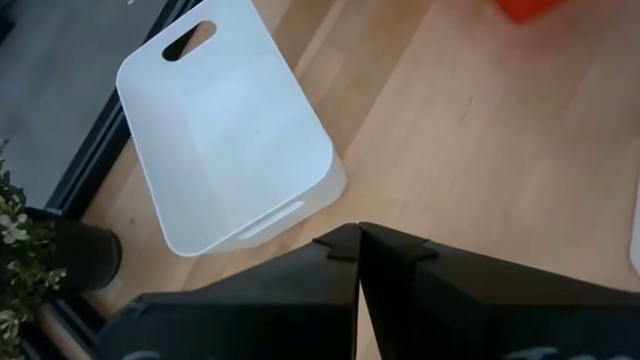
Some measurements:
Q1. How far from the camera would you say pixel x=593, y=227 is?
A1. Roughly 237 millimetres

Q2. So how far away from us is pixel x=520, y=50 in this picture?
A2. Roughly 288 millimetres

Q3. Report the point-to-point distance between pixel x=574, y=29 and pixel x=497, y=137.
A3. Roughly 117 millimetres

